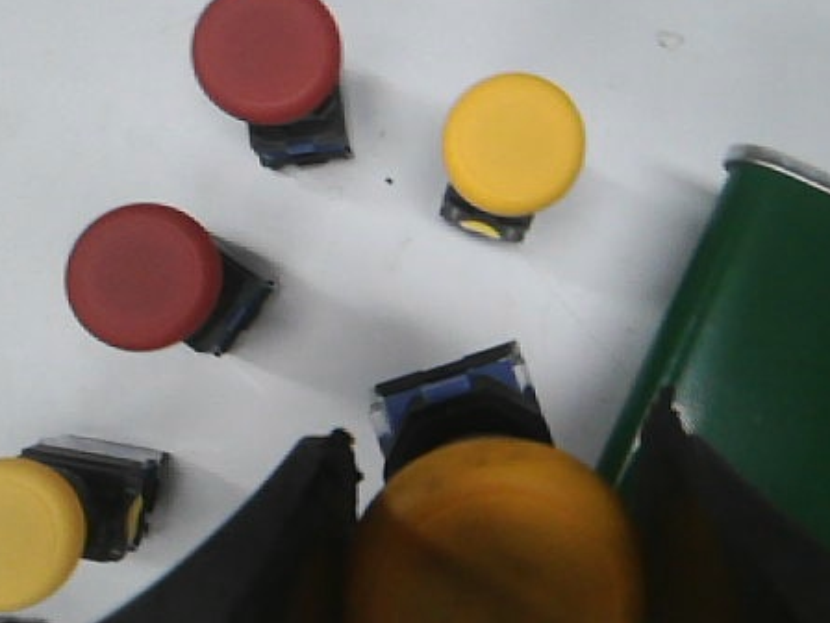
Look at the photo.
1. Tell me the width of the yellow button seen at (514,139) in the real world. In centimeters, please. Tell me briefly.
Around 3.7 centimetres, I'd say.
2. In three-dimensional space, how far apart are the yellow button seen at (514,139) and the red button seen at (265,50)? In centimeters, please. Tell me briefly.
Looks like 6.8 centimetres.
